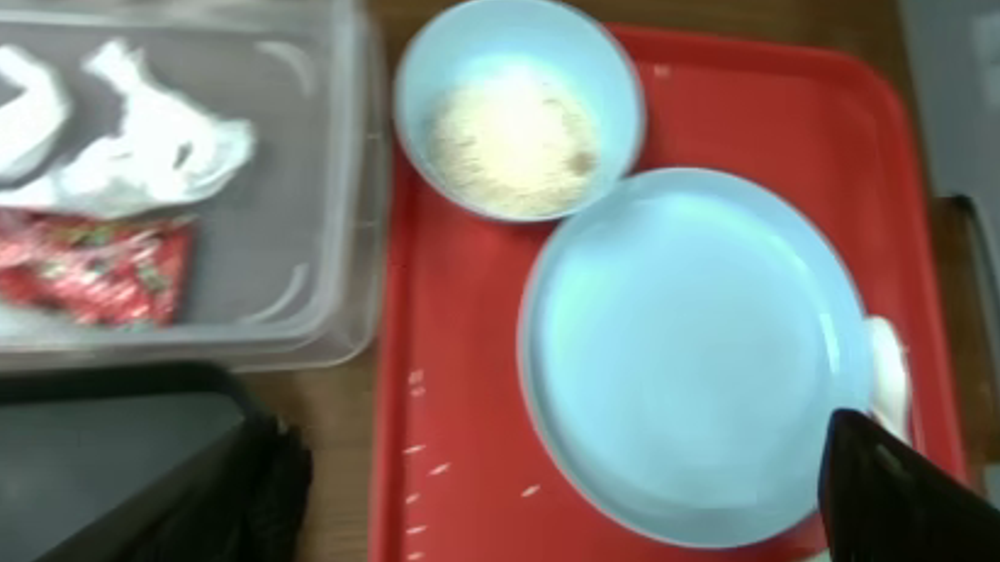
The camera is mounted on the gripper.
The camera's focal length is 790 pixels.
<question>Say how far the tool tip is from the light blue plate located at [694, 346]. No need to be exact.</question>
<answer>0.33 m from the fingertips.</answer>
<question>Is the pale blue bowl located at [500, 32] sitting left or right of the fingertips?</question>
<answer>Hmm, left.</answer>
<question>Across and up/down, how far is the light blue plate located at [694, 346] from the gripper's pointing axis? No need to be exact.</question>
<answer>Shift 0.07 m right and 0.19 m down.</answer>
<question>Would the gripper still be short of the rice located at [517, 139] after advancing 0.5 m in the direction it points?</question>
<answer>No</answer>
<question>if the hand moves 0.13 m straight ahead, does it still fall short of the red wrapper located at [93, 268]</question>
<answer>Yes</answer>
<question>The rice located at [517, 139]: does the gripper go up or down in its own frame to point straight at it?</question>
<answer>In the gripper's frame, pointing straight at the rice located at [517, 139] requires the gripper to move down.</answer>
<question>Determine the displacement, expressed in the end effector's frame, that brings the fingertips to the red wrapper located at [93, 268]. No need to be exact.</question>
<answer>The TCP reaches the red wrapper located at [93, 268] after a tool-frame translation of 0.21 m left, 0.12 m down and 0.22 m forward.</answer>
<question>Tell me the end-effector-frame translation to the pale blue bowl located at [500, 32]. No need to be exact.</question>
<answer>It's 0.03 m left, 0.05 m down and 0.33 m forward.</answer>
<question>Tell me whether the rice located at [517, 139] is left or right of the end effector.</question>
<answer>Left, that's it.</answer>
